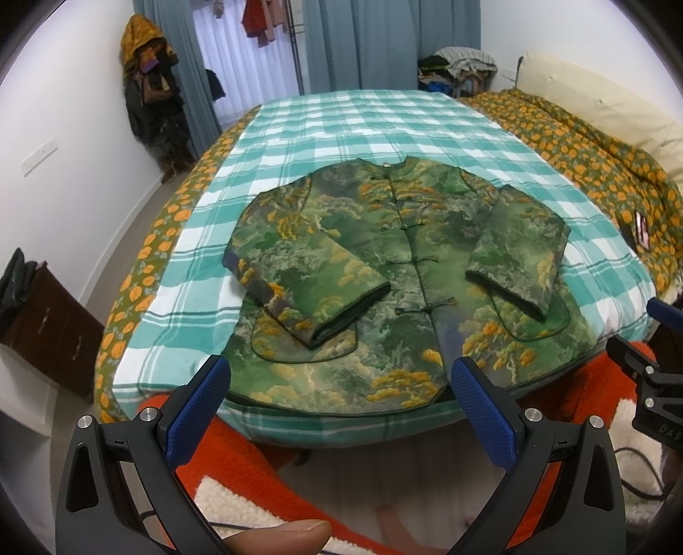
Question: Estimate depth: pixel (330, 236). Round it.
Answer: 47 cm, roughly.

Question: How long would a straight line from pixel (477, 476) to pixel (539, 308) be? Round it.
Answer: My estimate is 56 cm.

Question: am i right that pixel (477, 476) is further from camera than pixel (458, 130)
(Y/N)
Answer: N

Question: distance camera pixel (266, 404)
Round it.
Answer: About 25 cm from the camera.

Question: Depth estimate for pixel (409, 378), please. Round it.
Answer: Roughly 27 cm from the viewpoint.

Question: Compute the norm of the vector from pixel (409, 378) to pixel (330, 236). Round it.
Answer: approx 29 cm

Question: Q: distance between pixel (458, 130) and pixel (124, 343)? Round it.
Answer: It's about 123 cm.

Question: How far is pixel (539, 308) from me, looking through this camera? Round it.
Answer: The camera is 28 cm from pixel (539, 308).

